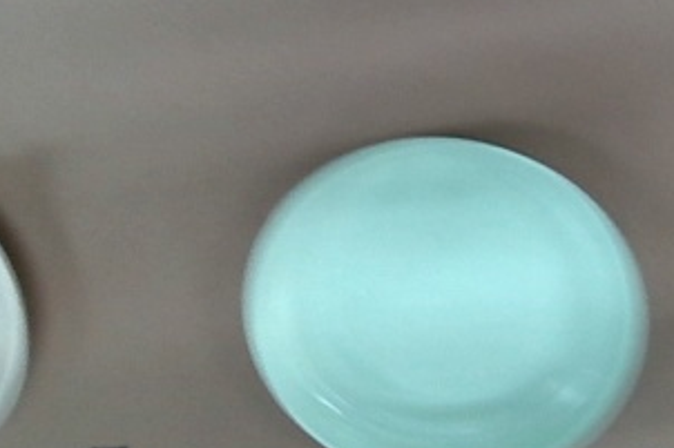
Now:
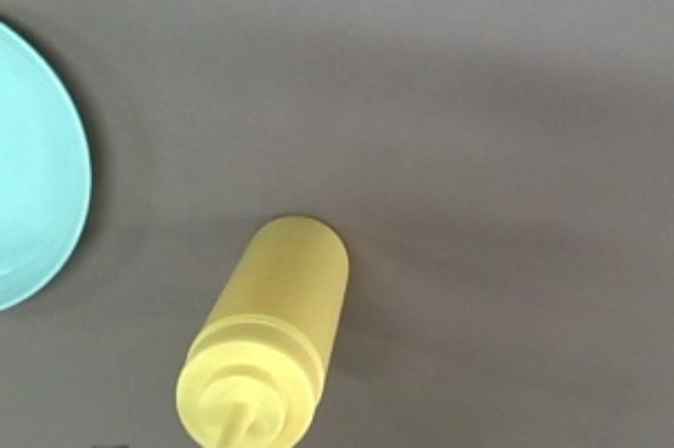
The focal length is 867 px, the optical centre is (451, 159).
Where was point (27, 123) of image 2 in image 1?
[534, 245]
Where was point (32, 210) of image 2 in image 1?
[556, 336]
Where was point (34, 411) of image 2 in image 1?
out of view
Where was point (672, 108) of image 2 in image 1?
out of view
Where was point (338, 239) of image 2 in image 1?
out of view
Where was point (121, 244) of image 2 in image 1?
[659, 343]
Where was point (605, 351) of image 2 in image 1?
out of view
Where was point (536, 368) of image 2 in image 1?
out of view
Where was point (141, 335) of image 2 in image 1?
out of view
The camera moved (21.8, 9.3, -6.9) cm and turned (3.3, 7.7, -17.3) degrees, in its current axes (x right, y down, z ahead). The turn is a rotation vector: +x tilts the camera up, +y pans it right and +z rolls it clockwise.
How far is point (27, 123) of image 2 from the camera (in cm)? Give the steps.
In image 1: (534, 245)
Lens distortion: small
Corrected for the turn = (534, 245) rotated by (-3.3, -7.7, 17.3) degrees = (382, 298)
Parallax in x = 382 - 27 = 355 px
Pixels from centre = 382 - 451 = -69 px
Depth = (focal length * move right - pixels from centre * move ahead) / parallax = (867 * 21.8 - (-69) * (-6.9)) / 355 = (18900.6 - 476.1) / 355 = 18424.5 / 355 = 51.9 cm
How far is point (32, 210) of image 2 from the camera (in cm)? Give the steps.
In image 1: (556, 336)
Lens distortion: small
Corrected for the turn = (556, 336) rotated by (-3.3, -7.7, 17.3) degrees = (376, 393)
Parallax in x = 376 - 32 = 344 px
Pixels from centre = 376 - 451 = -75 px
Depth = (focal length * move right - pixels from centre * move ahead) / parallax = (867 * 21.8 - (-75) * (-6.9)) / 344 = (18900.6 - 517.5) / 344 = 18383.1 / 344 = 53.4 cm
